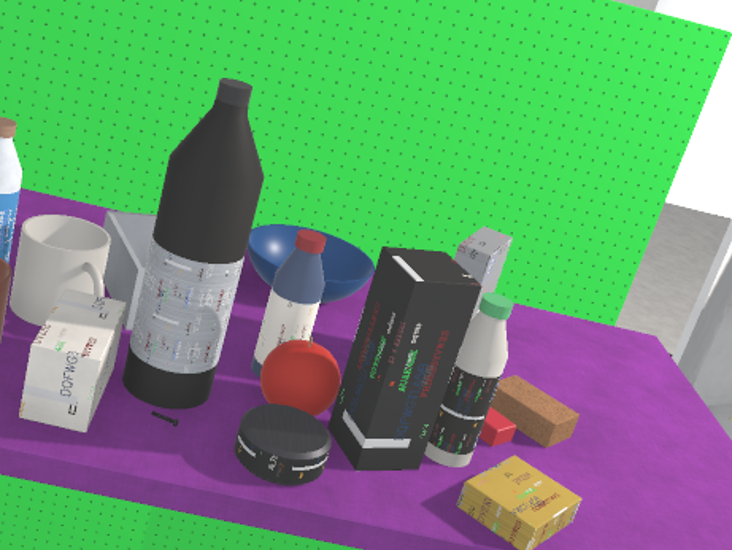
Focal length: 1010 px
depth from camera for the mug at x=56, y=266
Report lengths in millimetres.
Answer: 1003
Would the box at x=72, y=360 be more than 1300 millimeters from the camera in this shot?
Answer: No
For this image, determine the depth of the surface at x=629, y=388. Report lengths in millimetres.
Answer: 1298
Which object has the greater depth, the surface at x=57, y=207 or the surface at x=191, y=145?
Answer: surface at x=57, y=207
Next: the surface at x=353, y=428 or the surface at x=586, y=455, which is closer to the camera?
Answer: surface at x=353, y=428
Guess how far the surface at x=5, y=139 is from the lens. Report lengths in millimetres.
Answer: 1033
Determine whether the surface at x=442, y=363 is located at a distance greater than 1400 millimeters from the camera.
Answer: No
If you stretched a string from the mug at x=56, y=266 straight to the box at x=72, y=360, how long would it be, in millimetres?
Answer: 180
